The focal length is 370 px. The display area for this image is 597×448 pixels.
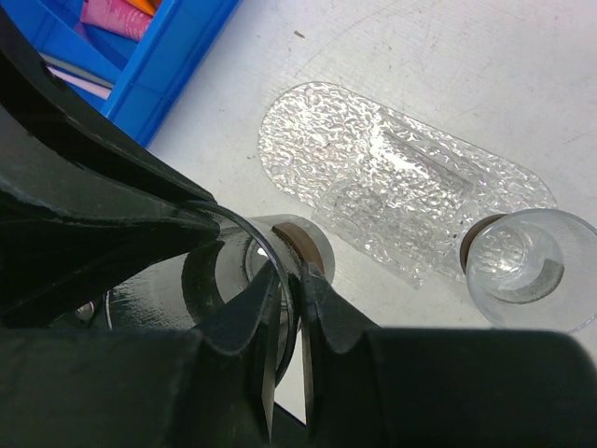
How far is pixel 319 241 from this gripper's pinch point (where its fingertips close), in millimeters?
58

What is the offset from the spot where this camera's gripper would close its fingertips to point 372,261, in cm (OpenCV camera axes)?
(7.8, 2.0, 21.4)

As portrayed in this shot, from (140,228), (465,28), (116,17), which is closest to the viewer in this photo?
(140,228)

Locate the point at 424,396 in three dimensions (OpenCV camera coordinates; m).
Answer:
(0.010, 0.014, 0.030)

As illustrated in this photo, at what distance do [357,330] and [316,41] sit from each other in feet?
1.130

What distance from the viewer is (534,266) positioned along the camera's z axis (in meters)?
0.300

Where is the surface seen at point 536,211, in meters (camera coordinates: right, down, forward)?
(0.147, -0.007, 0.222)

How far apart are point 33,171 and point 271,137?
31.2cm

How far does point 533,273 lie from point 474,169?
101 millimetres

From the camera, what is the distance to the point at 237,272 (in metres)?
0.208

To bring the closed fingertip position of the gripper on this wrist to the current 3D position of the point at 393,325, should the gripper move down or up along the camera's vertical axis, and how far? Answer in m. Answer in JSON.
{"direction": "down", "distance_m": 0.083}

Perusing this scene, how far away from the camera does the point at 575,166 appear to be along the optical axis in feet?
1.019

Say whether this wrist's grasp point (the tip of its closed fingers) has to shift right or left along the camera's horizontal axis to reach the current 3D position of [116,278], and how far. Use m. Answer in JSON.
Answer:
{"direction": "left", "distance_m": 0.063}

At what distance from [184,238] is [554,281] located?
0.263m

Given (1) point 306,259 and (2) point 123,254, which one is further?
(1) point 306,259

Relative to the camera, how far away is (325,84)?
359 millimetres

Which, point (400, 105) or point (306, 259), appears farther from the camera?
point (400, 105)

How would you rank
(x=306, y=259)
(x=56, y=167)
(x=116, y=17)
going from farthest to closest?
1. (x=116, y=17)
2. (x=306, y=259)
3. (x=56, y=167)

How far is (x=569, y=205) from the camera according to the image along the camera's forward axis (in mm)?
314

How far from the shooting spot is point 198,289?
0.190 metres

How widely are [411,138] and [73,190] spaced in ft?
1.017

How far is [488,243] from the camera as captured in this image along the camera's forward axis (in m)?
0.331

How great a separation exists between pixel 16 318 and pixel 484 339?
12.9 centimetres

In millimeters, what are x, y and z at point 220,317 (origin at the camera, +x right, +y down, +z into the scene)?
(-18, 22, 87)

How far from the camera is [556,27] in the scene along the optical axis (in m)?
0.305

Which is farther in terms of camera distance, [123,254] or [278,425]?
[278,425]

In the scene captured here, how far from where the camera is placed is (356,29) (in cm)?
34.7
